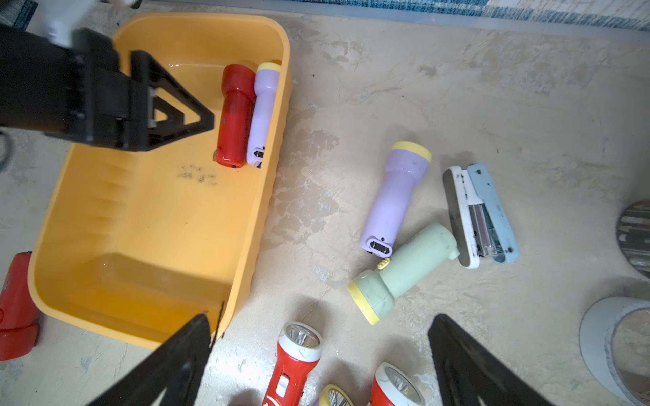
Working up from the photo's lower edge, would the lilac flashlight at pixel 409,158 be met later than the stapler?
yes
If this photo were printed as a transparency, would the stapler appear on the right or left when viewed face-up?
right
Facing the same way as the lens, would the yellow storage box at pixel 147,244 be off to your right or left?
left
